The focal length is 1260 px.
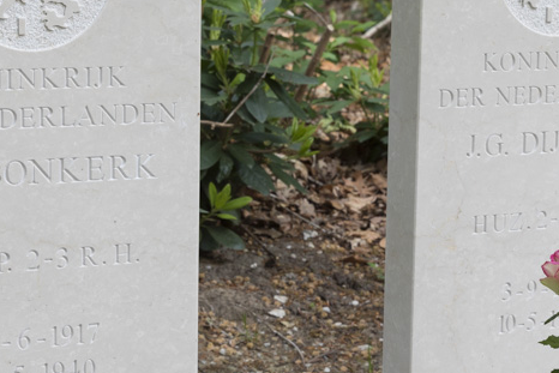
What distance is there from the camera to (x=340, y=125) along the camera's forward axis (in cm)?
670

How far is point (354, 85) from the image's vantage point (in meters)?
6.40

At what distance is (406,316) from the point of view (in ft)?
12.8

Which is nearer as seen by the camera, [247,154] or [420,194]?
[420,194]

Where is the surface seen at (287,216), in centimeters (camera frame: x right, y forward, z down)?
(4, 624, 15)

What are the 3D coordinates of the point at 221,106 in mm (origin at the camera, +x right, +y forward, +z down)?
(-259, 5589, -357)

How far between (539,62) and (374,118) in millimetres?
2760

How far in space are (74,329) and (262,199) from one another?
284cm

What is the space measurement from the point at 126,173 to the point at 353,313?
7.46 ft

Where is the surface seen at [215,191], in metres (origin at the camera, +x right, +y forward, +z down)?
(-0.28, 5.49, 0.02)

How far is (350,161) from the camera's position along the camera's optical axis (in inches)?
272

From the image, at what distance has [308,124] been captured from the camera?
629cm

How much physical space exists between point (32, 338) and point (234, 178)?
2.50m

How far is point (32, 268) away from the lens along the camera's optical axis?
339cm

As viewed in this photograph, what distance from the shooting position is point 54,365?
11.4 ft

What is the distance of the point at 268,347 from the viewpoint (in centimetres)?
519

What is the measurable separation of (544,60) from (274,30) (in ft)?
8.16

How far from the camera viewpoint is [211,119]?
18.5 ft

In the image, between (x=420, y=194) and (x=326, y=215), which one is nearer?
(x=420, y=194)

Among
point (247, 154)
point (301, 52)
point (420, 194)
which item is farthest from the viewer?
point (301, 52)

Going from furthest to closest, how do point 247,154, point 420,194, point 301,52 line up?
point 301,52
point 247,154
point 420,194

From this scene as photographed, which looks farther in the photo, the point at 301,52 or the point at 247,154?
the point at 301,52

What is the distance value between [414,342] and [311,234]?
230 centimetres
